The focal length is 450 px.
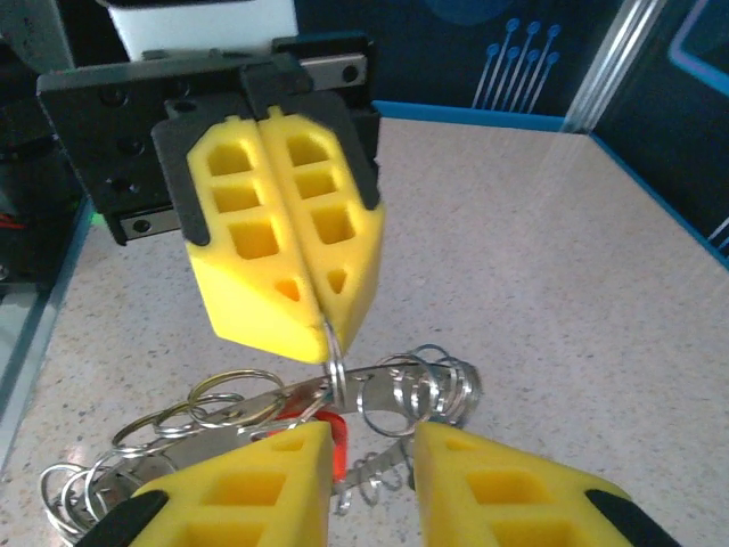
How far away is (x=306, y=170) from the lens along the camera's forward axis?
0.383 feet

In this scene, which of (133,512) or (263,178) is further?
(263,178)

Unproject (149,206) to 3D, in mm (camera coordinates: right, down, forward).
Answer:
(-74, -24, 151)

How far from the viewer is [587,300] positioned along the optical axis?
452mm

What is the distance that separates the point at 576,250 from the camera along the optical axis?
51.2 centimetres

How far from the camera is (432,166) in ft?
1.93

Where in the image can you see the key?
[324,399]

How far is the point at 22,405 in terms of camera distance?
0.916ft

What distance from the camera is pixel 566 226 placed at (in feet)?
1.78

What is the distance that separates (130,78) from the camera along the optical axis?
120 mm

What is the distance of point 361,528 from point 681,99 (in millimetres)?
723

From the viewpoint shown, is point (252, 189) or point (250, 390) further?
point (250, 390)

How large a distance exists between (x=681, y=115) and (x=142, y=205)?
2.486 feet

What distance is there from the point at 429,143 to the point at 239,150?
1.819ft

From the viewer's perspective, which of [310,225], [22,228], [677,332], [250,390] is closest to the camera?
[310,225]

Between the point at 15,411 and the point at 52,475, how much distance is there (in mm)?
53

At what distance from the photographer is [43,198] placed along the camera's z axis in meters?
0.36

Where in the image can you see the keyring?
(332, 362)

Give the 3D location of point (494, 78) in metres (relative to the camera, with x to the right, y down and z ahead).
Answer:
(0.215, -0.334, 0.741)
